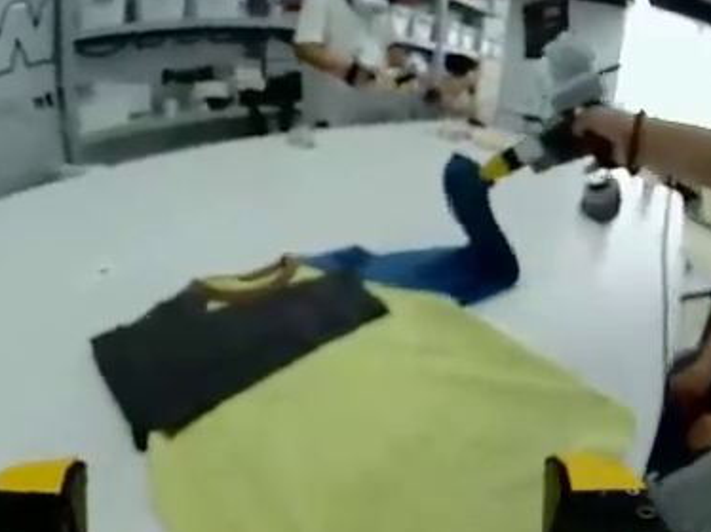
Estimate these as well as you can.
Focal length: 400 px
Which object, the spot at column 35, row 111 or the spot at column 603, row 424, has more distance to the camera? the spot at column 35, row 111
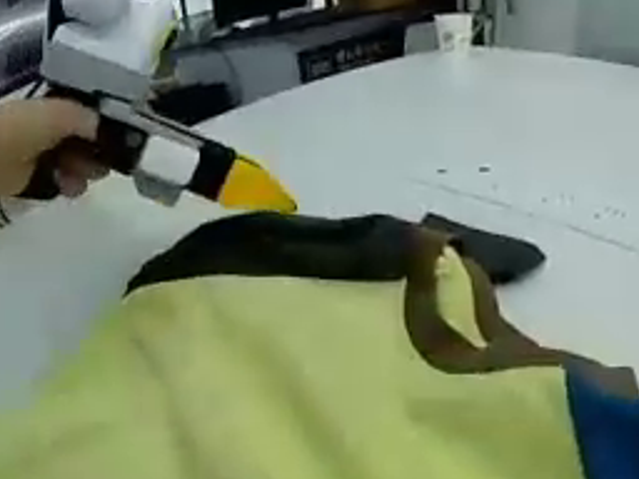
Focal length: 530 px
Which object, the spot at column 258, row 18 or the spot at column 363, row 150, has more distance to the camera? the spot at column 258, row 18
